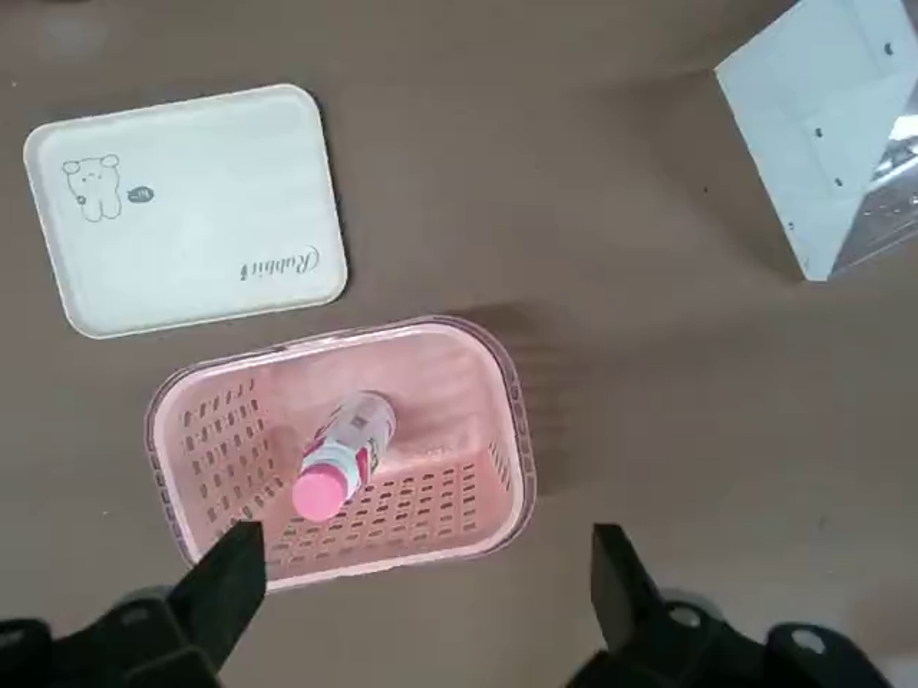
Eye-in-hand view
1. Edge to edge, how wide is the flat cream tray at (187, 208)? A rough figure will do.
about 31 centimetres
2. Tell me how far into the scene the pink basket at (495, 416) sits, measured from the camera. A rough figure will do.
about 45 centimetres
